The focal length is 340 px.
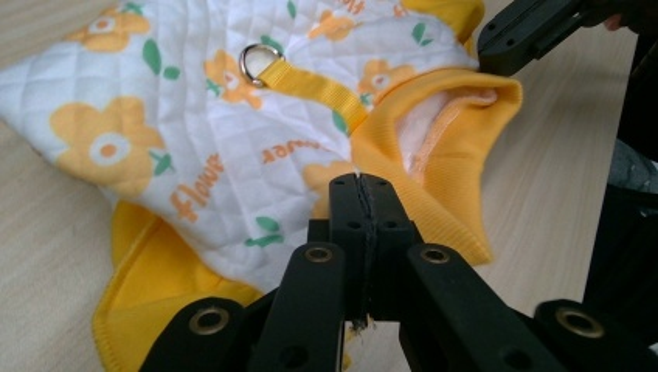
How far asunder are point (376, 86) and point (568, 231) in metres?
0.134

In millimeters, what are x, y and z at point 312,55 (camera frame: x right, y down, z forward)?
(-8, -65, 166)

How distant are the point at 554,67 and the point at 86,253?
322 mm

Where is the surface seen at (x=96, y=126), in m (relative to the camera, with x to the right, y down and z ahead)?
(-0.059, -0.015, 0.084)

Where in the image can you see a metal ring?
(256,62)

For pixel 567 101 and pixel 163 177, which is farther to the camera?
pixel 567 101

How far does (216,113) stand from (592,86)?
29.4 centimetres

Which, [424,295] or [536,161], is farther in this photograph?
[536,161]

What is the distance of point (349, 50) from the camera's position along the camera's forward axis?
6.60 inches

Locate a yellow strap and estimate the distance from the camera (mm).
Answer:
(311, 84), 152 mm

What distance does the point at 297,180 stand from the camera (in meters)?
0.101

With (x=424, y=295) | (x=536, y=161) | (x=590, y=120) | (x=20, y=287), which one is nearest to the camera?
(x=424, y=295)

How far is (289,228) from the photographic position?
97 mm

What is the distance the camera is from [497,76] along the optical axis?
0.499 ft

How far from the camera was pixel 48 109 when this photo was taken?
0.267ft

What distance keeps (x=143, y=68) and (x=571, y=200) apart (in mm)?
224

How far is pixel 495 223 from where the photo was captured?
17.4cm

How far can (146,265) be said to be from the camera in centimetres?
9.9

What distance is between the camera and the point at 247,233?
0.316 feet
